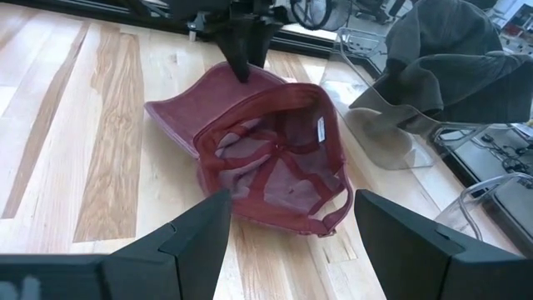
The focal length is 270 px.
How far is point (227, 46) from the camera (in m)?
0.329
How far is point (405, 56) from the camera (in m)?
0.344
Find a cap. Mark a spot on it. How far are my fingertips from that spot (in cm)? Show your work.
Where the fingertips would meet: at (293, 197), depth ≈ 10.9 cm
Cap: at (266, 158), depth ≈ 33.7 cm
Forward = object depth - fingertip depth = 33.7 - 10.9 = 22.8 cm
Right of the fingertips ≈ -1.1 cm
Down from the fingertips ≈ -0.9 cm
Total distance = √(forward² + right² + down²) = √(22.8² + (-1.1)² + (-0.9)²) = 22.8 cm
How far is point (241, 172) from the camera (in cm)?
31.1
